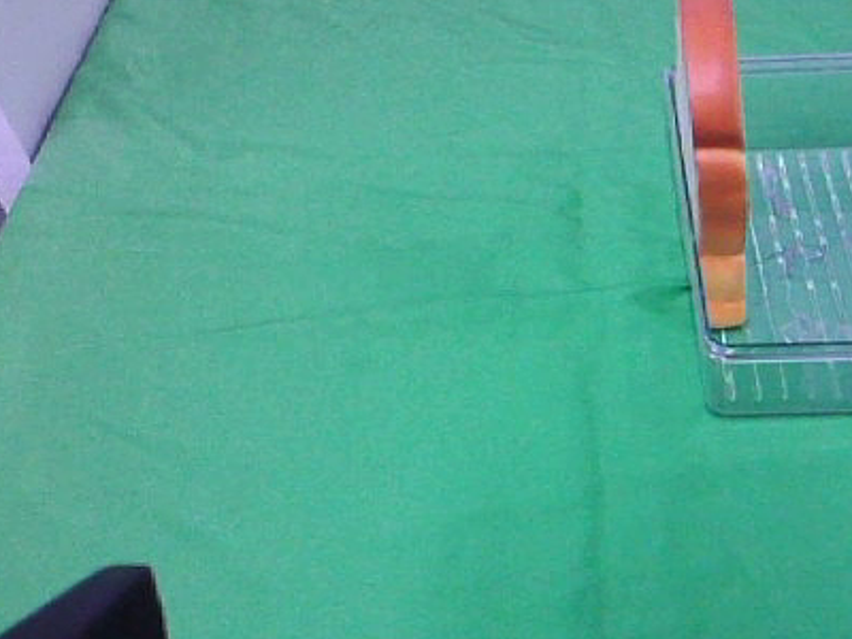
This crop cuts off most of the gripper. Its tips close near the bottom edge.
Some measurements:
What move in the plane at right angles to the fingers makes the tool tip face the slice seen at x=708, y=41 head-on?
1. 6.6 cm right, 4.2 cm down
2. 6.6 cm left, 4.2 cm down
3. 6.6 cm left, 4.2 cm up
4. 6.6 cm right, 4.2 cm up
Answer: 4. 6.6 cm right, 4.2 cm up
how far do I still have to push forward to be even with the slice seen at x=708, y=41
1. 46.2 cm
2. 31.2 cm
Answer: 2. 31.2 cm
